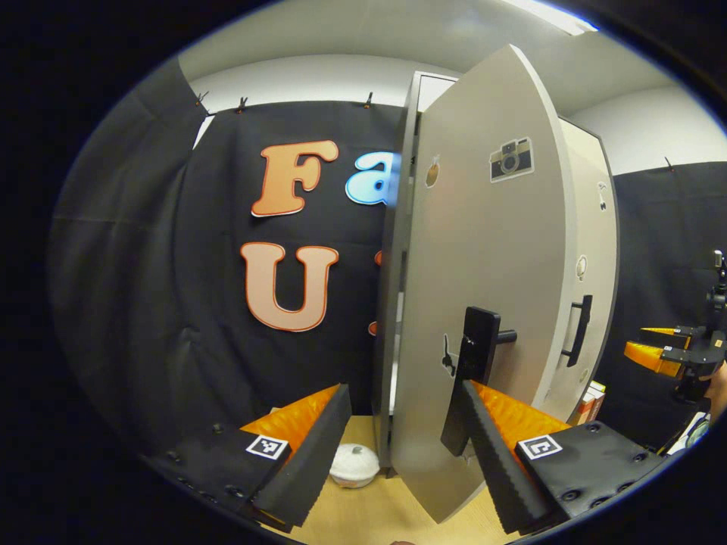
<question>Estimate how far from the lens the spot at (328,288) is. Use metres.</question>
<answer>0.725 m</answer>
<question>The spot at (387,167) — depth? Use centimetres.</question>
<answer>71.8 cm</answer>
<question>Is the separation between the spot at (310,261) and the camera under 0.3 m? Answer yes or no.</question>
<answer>no</answer>
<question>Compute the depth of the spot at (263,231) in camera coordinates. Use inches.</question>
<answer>27.5 in</answer>
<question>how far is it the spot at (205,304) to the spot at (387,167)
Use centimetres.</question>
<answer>78.5 cm</answer>
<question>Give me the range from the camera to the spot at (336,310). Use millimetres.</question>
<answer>736 mm</answer>
